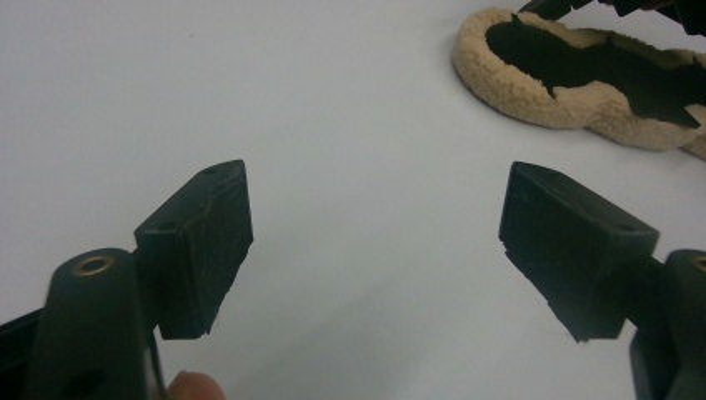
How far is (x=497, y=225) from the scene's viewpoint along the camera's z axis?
8.74 inches

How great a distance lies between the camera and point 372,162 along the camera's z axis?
0.761 ft

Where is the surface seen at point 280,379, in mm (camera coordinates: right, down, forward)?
(-30, 75, 150)

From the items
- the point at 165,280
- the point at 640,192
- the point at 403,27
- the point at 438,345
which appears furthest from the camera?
the point at 403,27

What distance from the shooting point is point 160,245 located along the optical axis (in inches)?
2.77

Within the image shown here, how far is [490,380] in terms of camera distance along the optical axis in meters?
0.168

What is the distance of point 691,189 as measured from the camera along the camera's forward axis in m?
0.281

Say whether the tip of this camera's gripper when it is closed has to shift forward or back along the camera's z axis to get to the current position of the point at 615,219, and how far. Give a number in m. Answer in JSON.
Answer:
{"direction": "back", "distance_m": 0.032}

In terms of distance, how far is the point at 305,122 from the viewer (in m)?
0.241

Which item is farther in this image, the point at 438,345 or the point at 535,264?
the point at 438,345

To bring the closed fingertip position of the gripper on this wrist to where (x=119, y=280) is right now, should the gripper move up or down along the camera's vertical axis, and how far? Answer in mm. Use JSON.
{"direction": "down", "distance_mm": 19}

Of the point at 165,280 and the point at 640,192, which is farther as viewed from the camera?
the point at 640,192

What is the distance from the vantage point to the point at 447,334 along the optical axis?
0.177m

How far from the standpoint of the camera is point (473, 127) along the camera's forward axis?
273mm

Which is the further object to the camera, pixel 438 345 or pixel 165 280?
pixel 438 345

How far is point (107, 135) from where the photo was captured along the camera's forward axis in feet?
0.668

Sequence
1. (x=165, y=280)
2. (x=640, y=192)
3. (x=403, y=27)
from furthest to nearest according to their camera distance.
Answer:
(x=403, y=27) → (x=640, y=192) → (x=165, y=280)

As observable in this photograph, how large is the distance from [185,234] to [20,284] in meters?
0.136

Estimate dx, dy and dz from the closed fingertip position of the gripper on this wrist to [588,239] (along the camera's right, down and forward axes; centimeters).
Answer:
(4.5, 1.3, -3.2)

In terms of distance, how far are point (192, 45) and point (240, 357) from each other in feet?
0.735

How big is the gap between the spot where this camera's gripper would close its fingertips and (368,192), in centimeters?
11.1

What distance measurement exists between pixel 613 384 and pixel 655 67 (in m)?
0.292

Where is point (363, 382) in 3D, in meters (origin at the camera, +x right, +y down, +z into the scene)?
(0.005, 0.079, 0.156)

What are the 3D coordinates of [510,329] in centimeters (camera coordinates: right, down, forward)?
(8.1, 6.6, 18.5)

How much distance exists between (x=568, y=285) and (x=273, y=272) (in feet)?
0.429

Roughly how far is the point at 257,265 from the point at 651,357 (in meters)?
0.151

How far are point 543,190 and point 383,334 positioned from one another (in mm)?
110
